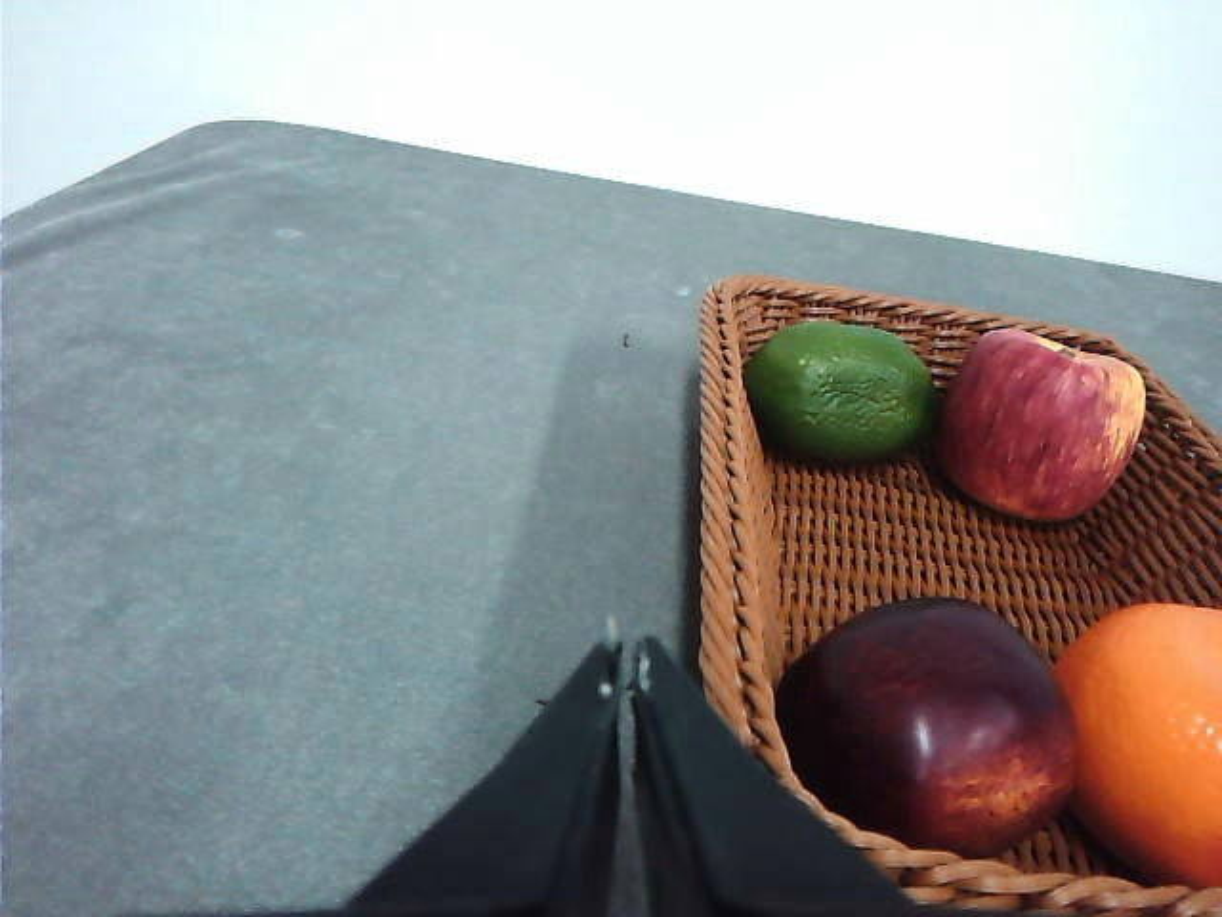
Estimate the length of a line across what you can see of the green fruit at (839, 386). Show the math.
Physical size ≈ 5.6 cm
Opposite edges: (834, 460), (844, 323)
Size in the image = √((844 - 834)² + (460 - 323)²) = 137 px
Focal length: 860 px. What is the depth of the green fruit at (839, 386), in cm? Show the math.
Distance from the camera = focal length × physical size / size in the image = 860 × 5.6 / 137 = 35.2 cm
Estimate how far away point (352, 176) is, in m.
0.63
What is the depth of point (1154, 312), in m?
0.64
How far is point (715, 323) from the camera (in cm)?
35.0
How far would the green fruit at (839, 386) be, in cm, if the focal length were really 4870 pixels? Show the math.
Distance from the camera = focal length × physical size / size in the image = 4870 × 5.6 / 137 = 199.1 cm
